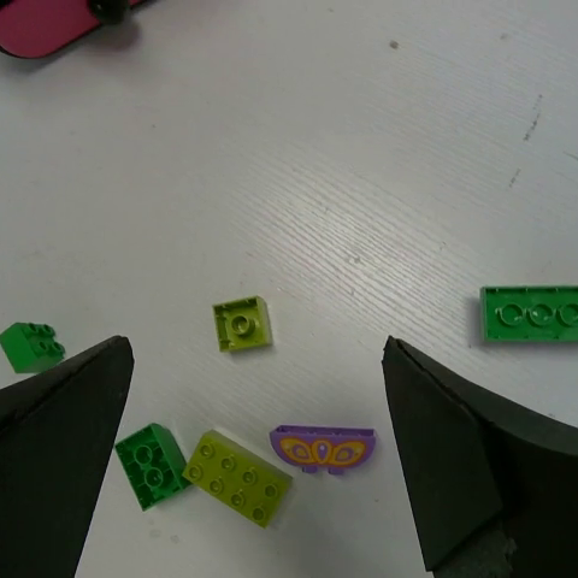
Operator: Given a 1 cm finger opening, is the long yellow-green brick seen at [239, 478] too wide? (Y/N)
Robot: Y.
Operator: To get to the small yellow-green brick seen at [242, 324], what vertical direction in the photo does the long yellow-green brick seen at [239, 478] need to move in?
Robot: Up.
